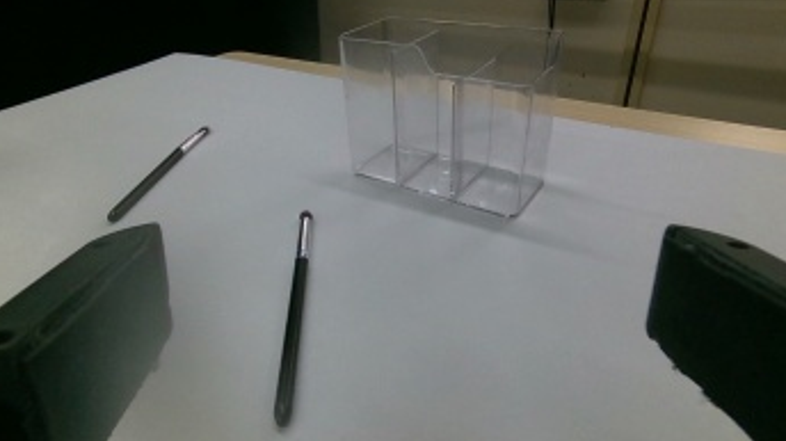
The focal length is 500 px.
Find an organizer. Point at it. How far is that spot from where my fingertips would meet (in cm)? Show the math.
Where the fingertips would meet: pixel (401, 235), depth ~ 11.2 cm
Organizer: pixel (448, 83), depth ~ 28.5 cm
Forward = object depth - fingertip depth = 28.5 - 11.2 = 17.3 cm
Right of the fingertips ~ 4.1 cm
Down from the fingertips ~ -7.7 cm
Total distance = sqrt(forward**2 + right**2 + down**2) = sqrt(17.3**2 + 4.1**2 + (-7.7)**2) = 19.4 cm
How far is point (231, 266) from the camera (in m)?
0.288
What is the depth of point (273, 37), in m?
1.490
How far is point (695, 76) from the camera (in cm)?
130.1
